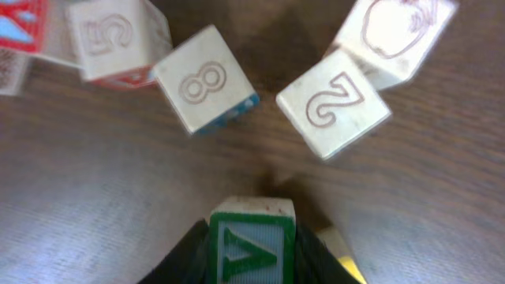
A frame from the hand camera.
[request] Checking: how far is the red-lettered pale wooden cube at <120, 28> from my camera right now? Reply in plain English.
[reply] Maybe 0.097 meters.
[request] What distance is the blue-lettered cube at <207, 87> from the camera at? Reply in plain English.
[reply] 0.094 meters, roughly.
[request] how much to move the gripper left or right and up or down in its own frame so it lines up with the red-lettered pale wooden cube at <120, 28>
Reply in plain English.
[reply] It's 0.049 meters to the left and 0.070 meters up.
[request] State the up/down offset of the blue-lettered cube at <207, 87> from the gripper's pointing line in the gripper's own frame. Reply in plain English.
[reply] Looks like 0.050 meters up.
